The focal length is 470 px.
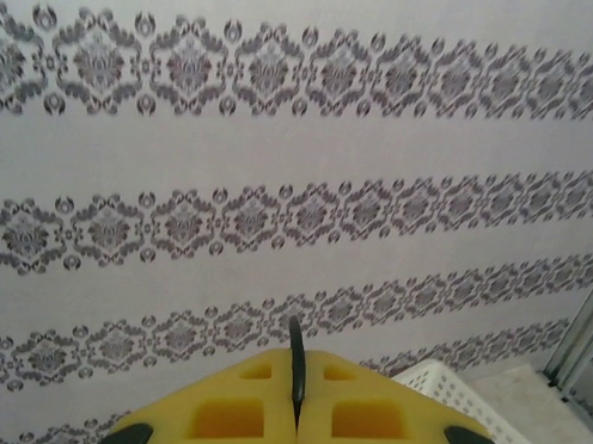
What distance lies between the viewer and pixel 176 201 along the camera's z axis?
15.21 inches

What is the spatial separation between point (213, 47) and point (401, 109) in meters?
0.177

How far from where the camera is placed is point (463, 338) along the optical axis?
0.671 metres

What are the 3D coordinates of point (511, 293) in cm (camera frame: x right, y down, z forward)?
(29.6, 9.8, 65.1)

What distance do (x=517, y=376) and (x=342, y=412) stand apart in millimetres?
810

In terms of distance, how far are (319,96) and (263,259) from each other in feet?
0.545

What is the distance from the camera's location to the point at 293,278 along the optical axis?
484 mm

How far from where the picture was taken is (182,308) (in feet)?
1.485

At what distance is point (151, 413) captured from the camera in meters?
0.070

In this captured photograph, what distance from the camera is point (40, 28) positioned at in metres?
0.284

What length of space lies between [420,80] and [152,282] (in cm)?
29.6

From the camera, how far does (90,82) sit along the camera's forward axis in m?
0.312

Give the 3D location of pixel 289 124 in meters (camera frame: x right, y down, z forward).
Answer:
(-0.005, -0.080, 0.384)

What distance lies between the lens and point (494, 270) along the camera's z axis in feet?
1.990

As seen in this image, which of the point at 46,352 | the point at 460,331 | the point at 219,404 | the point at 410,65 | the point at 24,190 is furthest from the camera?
the point at 460,331

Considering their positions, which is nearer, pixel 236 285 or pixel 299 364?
pixel 299 364

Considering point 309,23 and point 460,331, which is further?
point 460,331

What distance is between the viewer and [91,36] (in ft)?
0.974

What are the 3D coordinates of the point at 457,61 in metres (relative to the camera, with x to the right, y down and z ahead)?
(0.141, -0.142, 0.408)

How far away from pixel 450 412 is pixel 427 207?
44.5 cm

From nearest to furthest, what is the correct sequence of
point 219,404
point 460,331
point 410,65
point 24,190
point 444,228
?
1. point 219,404
2. point 24,190
3. point 410,65
4. point 444,228
5. point 460,331

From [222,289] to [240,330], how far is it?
0.064 metres

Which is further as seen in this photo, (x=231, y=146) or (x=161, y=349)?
(x=161, y=349)
